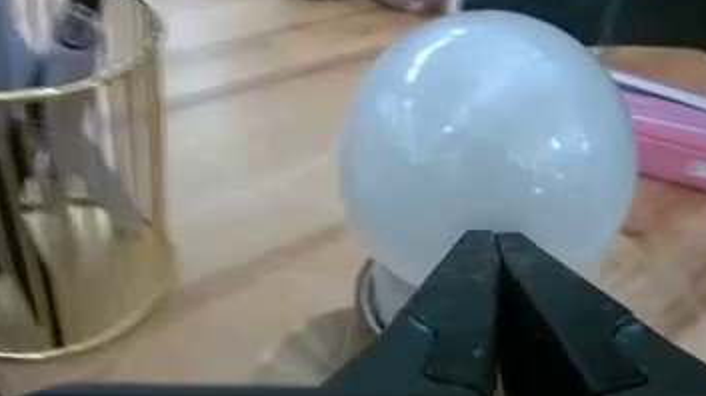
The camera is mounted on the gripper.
**Question:** Which of the spot at (653, 199) and the spot at (433, 13) is at the greater distance from the camera?
a. the spot at (433, 13)
b. the spot at (653, 199)
**Answer:** a

**Question:** Estimate the distance between the camera and the spot at (457, 229).
a. 41 mm
b. 70 mm
c. 206 mm
d. 121 mm
**Answer:** d

**Question:** distance from camera to the spot at (403, 335)?
a. 69 mm
b. 37 mm
**Answer:** a

**Question:** How far away does the spot at (437, 1) sit from the point where this was shot?
a. 465 mm
b. 243 mm
**Answer:** a

**Question:** From this vantage point, how far off is the spot at (391, 31)?
a. 444 mm
b. 195 mm
c. 670 mm
d. 294 mm
**Answer:** a

**Question:** Is the gap between the camera and the spot at (89, 79) smaller than 300 mm?
a. Yes
b. No
**Answer:** a

**Question:** The spot at (391, 31) is how far from the spot at (433, 13)?
a. 28 mm
b. 89 mm
c. 50 mm
d. 16 mm
**Answer:** c

**Question:** Using depth, how far is the spot at (457, 229) from the spot at (653, 199)?
a. 120 mm
b. 259 mm
c. 26 mm
d. 55 mm
**Answer:** b

